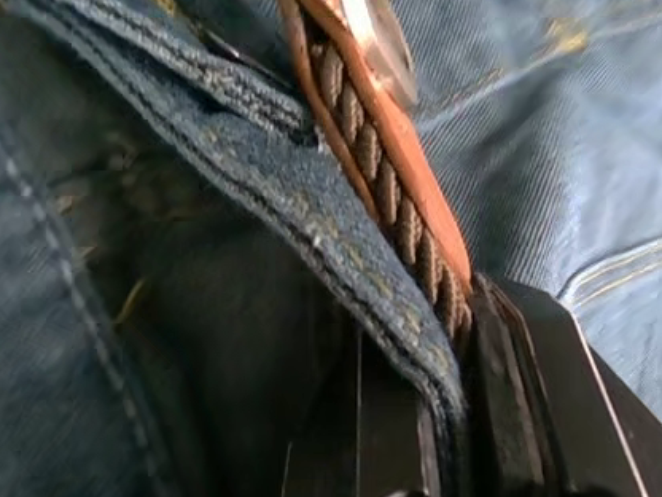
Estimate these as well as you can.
Please tell me whether the spot at (538,34) or the spot at (478,429) is farther from the camera. -> The spot at (538,34) is deeper.
Quick one: depth of the spot at (58,290), in m? Round it. -> Around 0.09 metres.
What distance is the spot at (228,276) from the camera at, in m? Round it. -> Its depth is about 0.09 metres.
Depth reading at the spot at (101,225), in m? Round it. -> The camera is 0.09 metres from the spot at (101,225).
